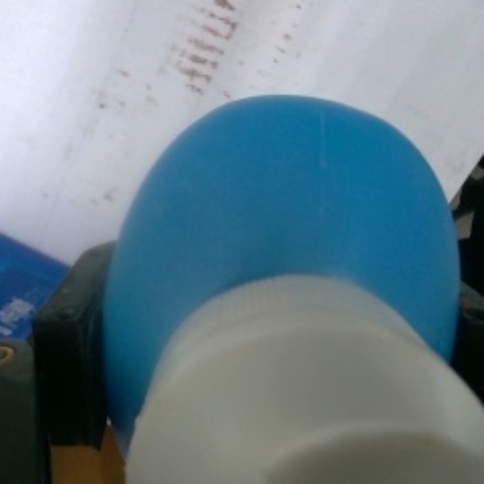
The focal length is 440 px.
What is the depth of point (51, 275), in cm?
37.2
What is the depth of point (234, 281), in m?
0.070
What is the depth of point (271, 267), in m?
0.070
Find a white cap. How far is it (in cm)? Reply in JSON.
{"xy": [305, 394], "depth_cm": 4.6}
